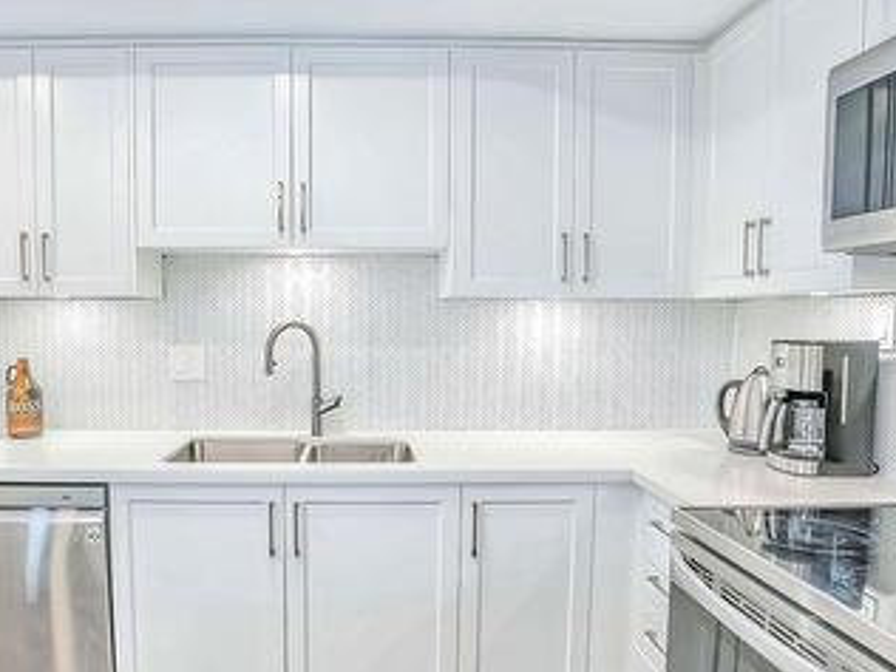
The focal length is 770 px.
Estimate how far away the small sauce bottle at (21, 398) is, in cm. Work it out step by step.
Opposite edges: (22, 357), (24, 439)
Actual span ≈ 28.3 cm
Span in pixels = √((24 − 22)² + (439 − 357)²) = 82 px
Depth = focal length × actual span / span in pixels = 770 × 28.3 / 82 = 265.7 cm
